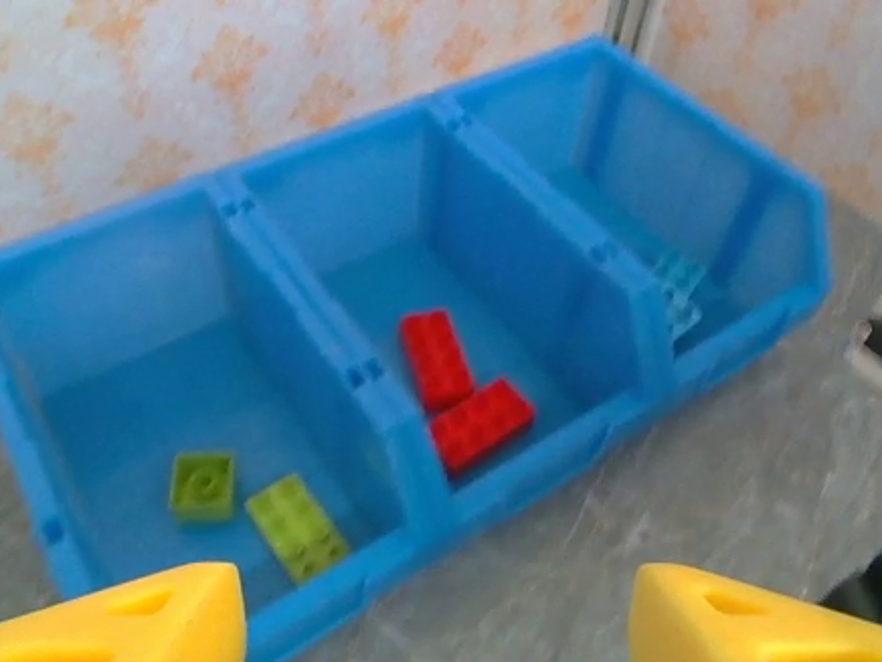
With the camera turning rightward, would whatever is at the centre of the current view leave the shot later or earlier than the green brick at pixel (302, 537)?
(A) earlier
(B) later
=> (B) later
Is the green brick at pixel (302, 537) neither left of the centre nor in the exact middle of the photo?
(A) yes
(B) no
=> (B) no
